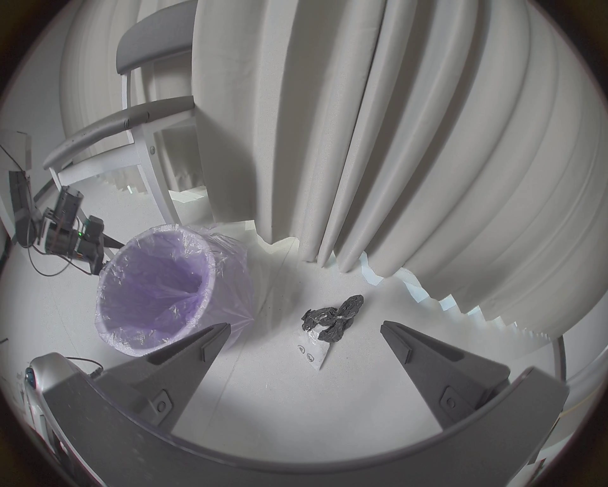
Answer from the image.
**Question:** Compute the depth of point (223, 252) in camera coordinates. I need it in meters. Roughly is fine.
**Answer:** Looks like 0.26 m.

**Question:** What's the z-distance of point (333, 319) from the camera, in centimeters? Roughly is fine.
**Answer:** The camera is 30 cm from point (333, 319).

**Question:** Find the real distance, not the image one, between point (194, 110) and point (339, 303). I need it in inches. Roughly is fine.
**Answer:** My estimate is 26 in.

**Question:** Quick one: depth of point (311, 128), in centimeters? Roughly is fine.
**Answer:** Somewhere near 32 cm.

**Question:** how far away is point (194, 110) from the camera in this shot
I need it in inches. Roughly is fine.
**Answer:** Estimated at 11 in.

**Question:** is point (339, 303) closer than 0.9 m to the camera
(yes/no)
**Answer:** Yes

